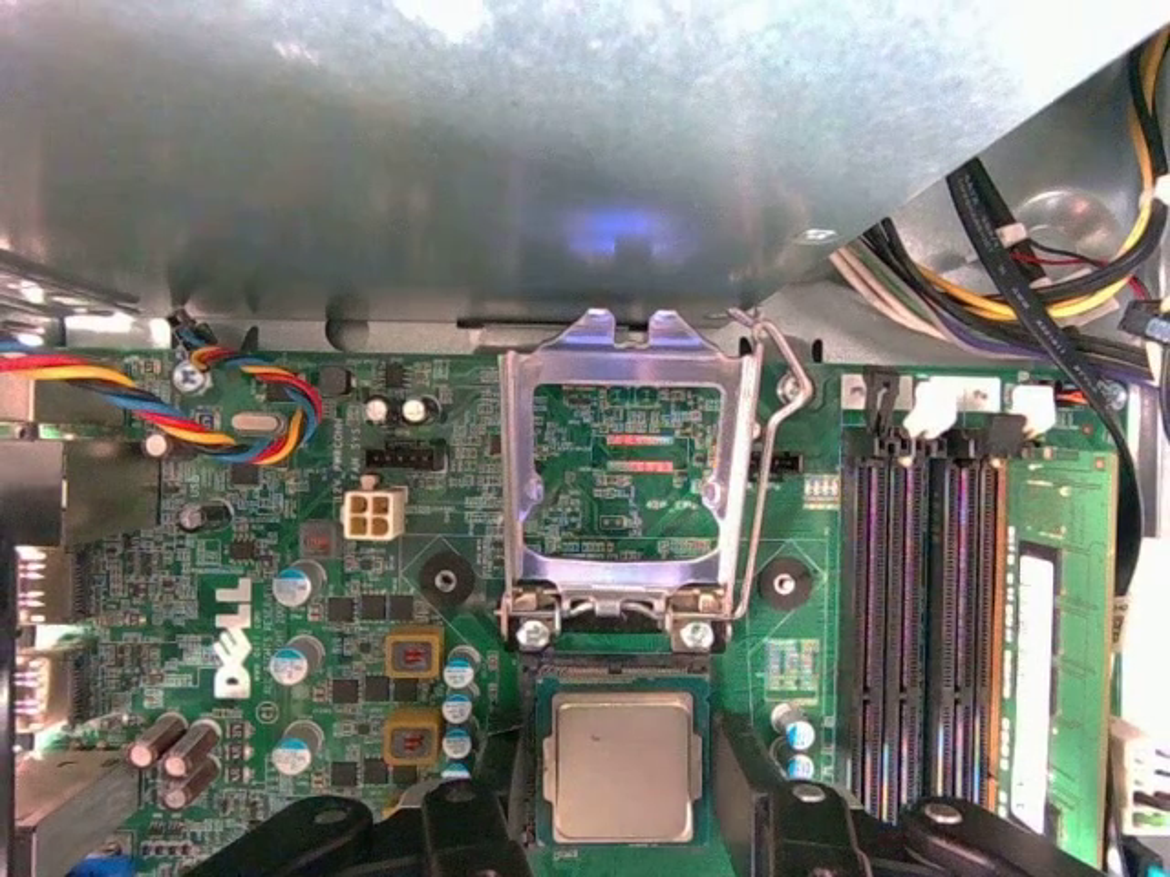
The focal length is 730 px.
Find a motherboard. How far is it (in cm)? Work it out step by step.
Position in the image: (298, 638)
Edges: (41, 614), (1108, 614)
Size in the image = 1108 − 41 = 1067 px
Real size ≈ 21.0 cm
Depth = focal length × real size / size in the image = 730 × 21.0 / 1067 = 14.4 cm
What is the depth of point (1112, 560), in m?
0.127
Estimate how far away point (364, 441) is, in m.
0.158
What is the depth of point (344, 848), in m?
0.092
